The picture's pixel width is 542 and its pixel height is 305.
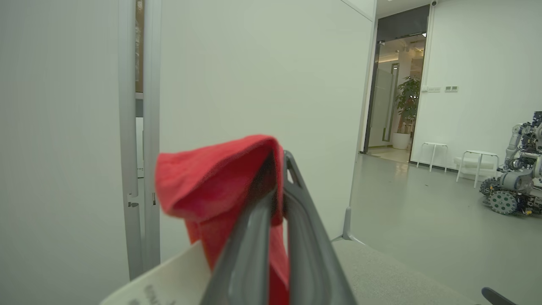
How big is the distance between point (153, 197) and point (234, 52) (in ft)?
1.552

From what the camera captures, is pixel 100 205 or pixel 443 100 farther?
pixel 443 100

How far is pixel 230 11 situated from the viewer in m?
0.592

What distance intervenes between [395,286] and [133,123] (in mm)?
741

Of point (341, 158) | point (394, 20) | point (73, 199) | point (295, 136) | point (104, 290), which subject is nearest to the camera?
point (73, 199)

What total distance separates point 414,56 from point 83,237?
5476 mm

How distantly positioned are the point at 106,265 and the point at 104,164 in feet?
0.879

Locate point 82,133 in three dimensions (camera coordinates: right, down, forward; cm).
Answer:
(-42.5, -2.8, 45.2)

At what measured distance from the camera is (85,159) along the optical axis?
46.2cm

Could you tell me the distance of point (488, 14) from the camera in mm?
2968

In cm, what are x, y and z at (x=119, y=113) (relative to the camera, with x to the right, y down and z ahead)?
(-36.3, -7.9, 48.9)

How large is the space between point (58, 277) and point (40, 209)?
0.177m

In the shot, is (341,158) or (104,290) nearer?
(104,290)

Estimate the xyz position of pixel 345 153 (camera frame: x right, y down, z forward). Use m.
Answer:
(0.382, 0.036, 1.058)

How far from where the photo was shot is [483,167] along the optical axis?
3062mm

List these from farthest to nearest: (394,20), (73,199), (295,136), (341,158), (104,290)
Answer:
(394,20), (341,158), (295,136), (104,290), (73,199)

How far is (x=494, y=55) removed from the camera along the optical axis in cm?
294.7

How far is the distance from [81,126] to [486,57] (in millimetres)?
4769

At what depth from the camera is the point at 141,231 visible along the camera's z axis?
55.4 centimetres

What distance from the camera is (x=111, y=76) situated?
0.468m

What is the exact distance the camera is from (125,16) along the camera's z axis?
46.1cm

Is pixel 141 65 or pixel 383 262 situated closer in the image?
pixel 141 65

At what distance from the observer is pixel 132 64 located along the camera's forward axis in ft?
1.602
